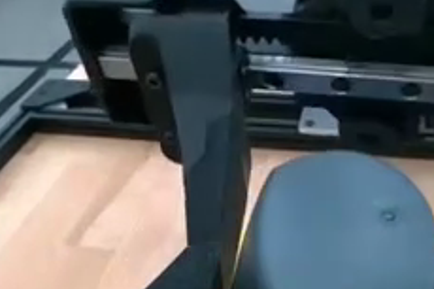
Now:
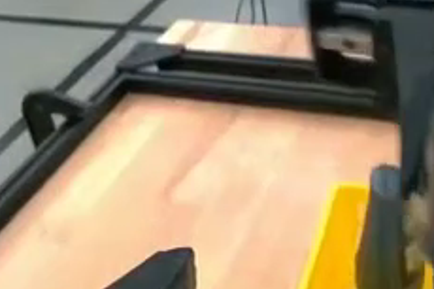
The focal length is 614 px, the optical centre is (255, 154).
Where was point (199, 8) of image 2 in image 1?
hidden
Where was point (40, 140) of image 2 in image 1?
out of view
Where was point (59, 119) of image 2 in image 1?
out of view
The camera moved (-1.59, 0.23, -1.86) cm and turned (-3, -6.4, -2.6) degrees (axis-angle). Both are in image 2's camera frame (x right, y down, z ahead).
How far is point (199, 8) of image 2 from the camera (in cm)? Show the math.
Match in image 1: hidden, so can't triangulate
Estimated depth ≈ 290.0 cm
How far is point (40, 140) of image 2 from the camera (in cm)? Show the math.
Match in image 1: out of view, so can't triangulate
Estimated depth ≈ 62.9 cm
